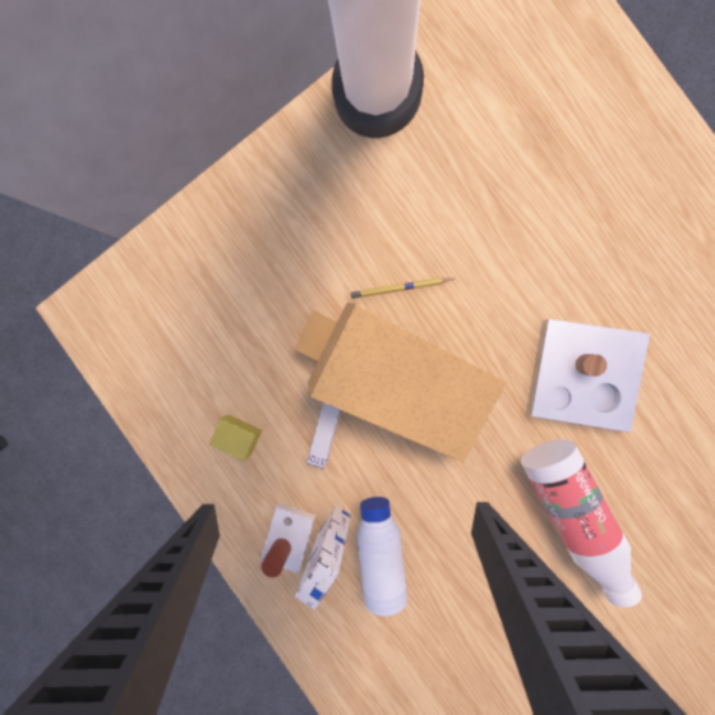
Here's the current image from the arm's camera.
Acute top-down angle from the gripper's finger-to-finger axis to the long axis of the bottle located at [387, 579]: 83°
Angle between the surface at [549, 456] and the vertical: 0°
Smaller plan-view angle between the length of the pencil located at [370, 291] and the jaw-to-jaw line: 9°
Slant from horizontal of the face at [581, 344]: 0°
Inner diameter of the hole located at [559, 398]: 2.3cm
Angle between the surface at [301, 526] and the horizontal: 0°
